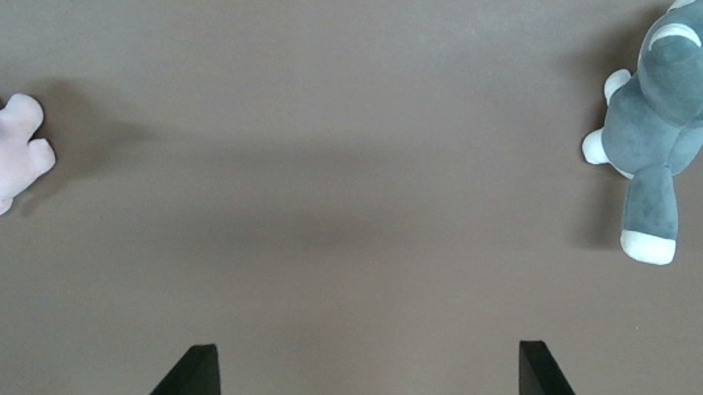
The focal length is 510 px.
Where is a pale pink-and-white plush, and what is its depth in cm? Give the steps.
Pixel: (7, 155)
Opposite edges: (18, 93), (18, 194)
Size in pixels = 194 - 93 = 101 px
True size ≈ 11.6 cm
Depth = focal length * true size / size in pixels = 510 * 11.6 / 101 = 58.6 cm
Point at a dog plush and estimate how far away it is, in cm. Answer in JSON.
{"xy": [674, 125], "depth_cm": 49.0}
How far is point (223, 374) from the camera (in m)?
0.662
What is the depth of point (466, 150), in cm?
60.3
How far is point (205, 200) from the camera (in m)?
0.620
